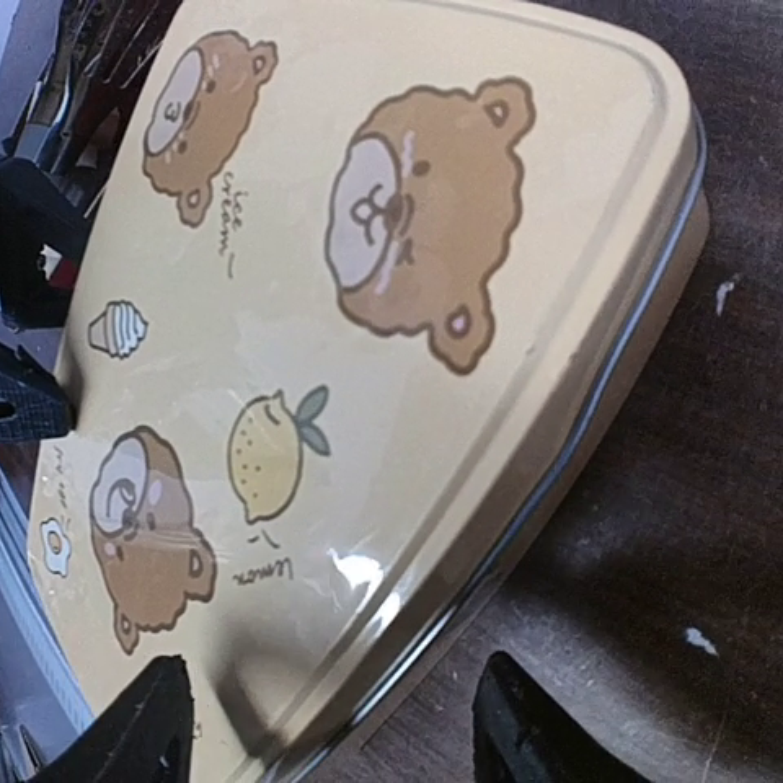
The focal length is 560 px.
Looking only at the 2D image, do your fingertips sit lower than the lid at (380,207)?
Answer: Yes.
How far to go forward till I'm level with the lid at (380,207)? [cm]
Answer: 1.5 cm more.
